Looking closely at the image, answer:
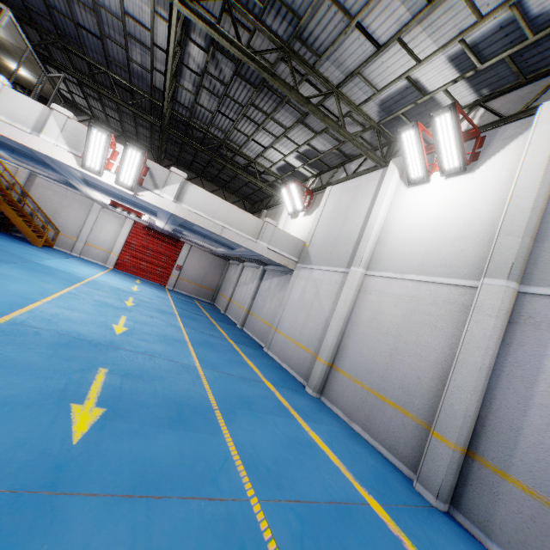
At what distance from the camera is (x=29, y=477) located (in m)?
2.43

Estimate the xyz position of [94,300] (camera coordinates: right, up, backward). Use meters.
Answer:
(-6.04, -0.85, -9.19)

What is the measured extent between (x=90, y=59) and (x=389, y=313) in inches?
635

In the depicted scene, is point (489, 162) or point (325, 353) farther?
point (325, 353)

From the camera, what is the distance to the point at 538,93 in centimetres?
599

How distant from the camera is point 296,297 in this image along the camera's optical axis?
11469 mm

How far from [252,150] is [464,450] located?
14637 mm

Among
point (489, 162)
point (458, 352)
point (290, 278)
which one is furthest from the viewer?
point (290, 278)

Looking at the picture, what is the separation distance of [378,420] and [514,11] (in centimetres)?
880

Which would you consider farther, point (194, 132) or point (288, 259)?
point (194, 132)

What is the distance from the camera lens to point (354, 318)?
820 centimetres

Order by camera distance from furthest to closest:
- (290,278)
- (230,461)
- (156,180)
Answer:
1. (290,278)
2. (156,180)
3. (230,461)

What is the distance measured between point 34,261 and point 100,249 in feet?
26.9

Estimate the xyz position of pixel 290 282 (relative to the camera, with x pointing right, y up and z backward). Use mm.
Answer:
(679, -330, -12422)

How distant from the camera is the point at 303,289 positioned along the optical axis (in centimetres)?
1127

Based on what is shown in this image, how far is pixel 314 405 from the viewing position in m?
7.42

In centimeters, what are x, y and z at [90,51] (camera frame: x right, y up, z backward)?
(-788, 957, -1176)

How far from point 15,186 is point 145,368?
19187mm

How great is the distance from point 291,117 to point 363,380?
32.4ft

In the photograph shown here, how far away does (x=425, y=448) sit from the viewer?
514 centimetres

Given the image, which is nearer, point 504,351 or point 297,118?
point 504,351

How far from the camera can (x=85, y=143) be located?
8336mm

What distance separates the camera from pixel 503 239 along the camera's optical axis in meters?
5.30
